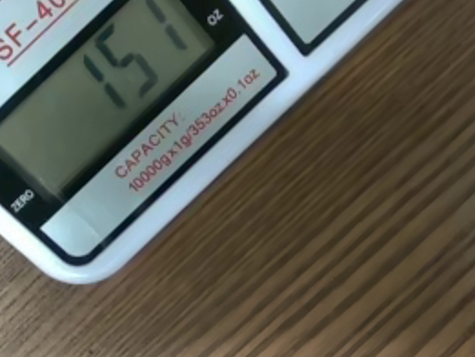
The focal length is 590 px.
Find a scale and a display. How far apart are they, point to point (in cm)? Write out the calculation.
Scale: pixel (73, 24), depth ≈ 12.5 cm
Display: pixel (126, 66), depth ≈ 13.0 cm
Offset in the image plane ≈ 1.3 cm
Depth offset = 13.0 − 12.5 = 0.5 cm
Total distance = √(offset in the image plane² + depth offset²) = √(1.3² + 0.5²) = 1.4 cm
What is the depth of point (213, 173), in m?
0.14
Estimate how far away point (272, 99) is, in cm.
13.9
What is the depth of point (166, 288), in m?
0.16
